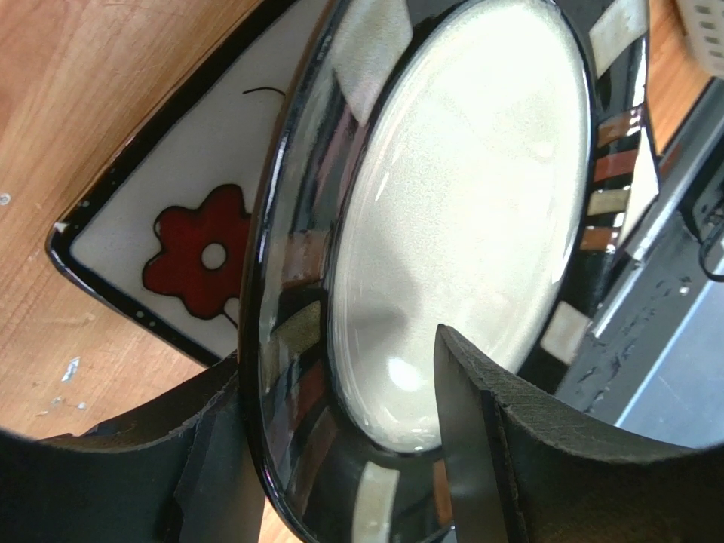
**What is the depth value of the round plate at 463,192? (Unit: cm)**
16.2 centimetres

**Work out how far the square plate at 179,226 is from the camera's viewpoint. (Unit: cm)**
13.7 centimetres

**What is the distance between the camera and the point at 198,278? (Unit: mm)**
144 millimetres

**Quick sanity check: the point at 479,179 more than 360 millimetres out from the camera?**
no

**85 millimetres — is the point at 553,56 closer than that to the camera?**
no

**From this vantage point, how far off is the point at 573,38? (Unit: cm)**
16.6 centimetres

